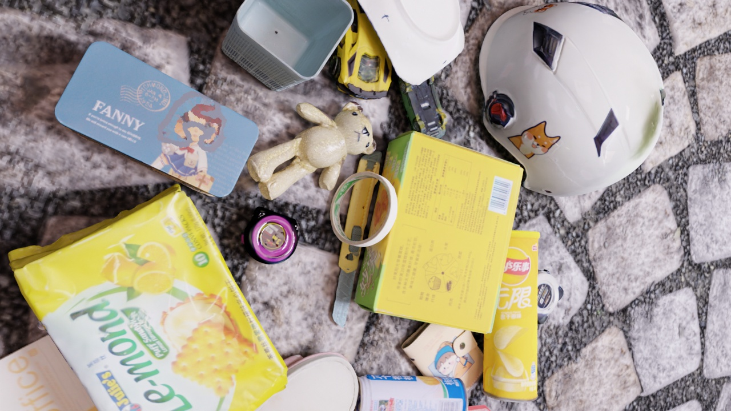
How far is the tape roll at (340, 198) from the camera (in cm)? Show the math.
Edge pixels: (363, 171), (363, 247)
Physical size ≈ 8.6 cm
Size in pixels = 247 − 171 = 76 px
Focal length ≈ 520 px
Distance = focal length × physical size / size in pixels = 520 × 8.6 / 76 = 58.8 cm
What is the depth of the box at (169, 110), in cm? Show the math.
Edge pixels: (71, 76), (245, 164)
Physical size ≈ 18.9 cm
Size in pixels = √((245 − 71)² + (164 − 76)²) = 195 px
Distance = focal length × physical size / size in pixels = 520 × 18.9 / 195 = 50.4 cm
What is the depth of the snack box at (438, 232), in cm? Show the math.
Edge pixels: (456, 145), (421, 321)
Physical size ≈ 21.7 cm
Size in pixels = √((456 − 421)² + (321 − 145)²) = 179 px
Distance = focal length × physical size / size in pixels = 520 × 21.7 / 179 = 63.0 cm
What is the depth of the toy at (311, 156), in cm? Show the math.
Edge pixels: (262, 196), (361, 107)
Physical size ≈ 14.5 cm
Size in pixels = √((361 − 262)² + (196 − 107)²) = 133 px
Distance = focal length × physical size / size in pixels = 520 × 14.5 / 133 = 56.7 cm
